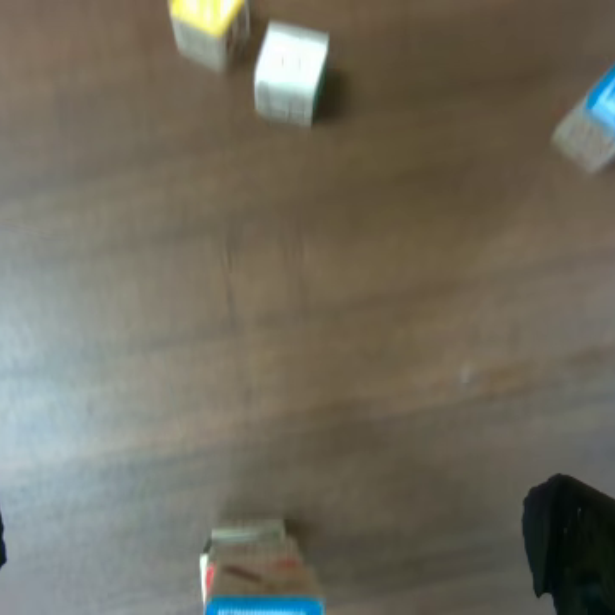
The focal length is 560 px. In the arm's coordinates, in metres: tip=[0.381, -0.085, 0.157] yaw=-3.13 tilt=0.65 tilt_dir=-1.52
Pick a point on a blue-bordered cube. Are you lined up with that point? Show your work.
Blue-bordered cube: at (603, 127)
Spot straight below the gripper: (279, 451)
Gap right in the image ≈ 0.155 m
Gap up in the image ≈ 0.151 m
Image right, in the arm's axes = (cos(yaw), sin(yaw)) = (cos(-3.13), sin(-3.13)) = (-1.000, -0.012)
Image up, in the arm's axes = (-sin(yaw), cos(yaw)) = (0.012, -1.000)
Move = gap right · image right + gap up · image up = 0.155 · (-1.000, -0.012) + 0.151 · (0.012, -1.000) = (-0.153, -0.153) m
Goal = tip + move = (0.381, -0.085) + (-0.153, -0.153) = (0.228, -0.238) m
Length of the move = √((-0.153)² + (-0.153)²) = 0.216 m
Lined up (within 0.02 m)? 0.216 ≥ 0.02, so no
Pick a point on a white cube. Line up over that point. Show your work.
White cube: at (292, 60)
Spot straight below the gripper: (279, 451)
Gap right in the image ≈ 0.006 m
Gap up in the image ≈ 0.182 m
Image right, in the arm's axes = (cos(yaw), sin(yaw)) = (cos(-3.13), sin(-3.13)) = (-1.000, -0.012)
Image up, in the arm's axes = (-sin(yaw), cos(yaw)) = (0.012, -1.000)
Move = gap right · image right + gap up · image up = 0.006 · (-1.000, -0.012) + 0.182 · (0.012, -1.000) = (-0.004, -0.182) m
Goal = tip + move = (0.381, -0.085) + (-0.004, -0.182) = (0.377, -0.267) m
Length of the move = √((-0.004)² + (-0.182)²) = 0.182 m
Lined up to begin with (within 0.02 m)? 0.182 ≥ 0.02, so no
